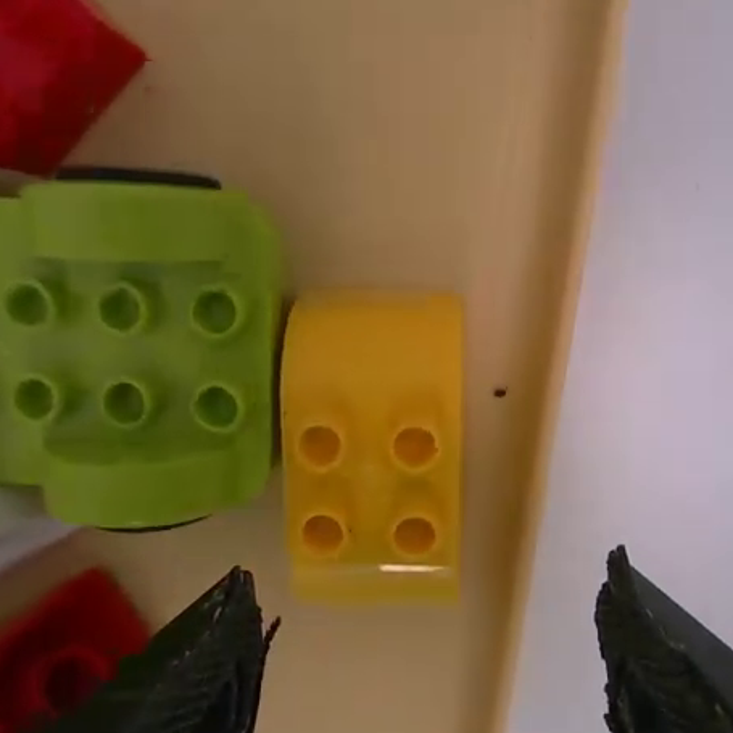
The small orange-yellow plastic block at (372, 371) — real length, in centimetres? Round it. I make the small orange-yellow plastic block at (372, 371) about 6 cm.
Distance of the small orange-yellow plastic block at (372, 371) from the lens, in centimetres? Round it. Approximately 11 cm.
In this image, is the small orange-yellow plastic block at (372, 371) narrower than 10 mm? no
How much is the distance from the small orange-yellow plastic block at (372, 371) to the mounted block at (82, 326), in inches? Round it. About 2 in.
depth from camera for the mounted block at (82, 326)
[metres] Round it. About 0.10 m from the camera.
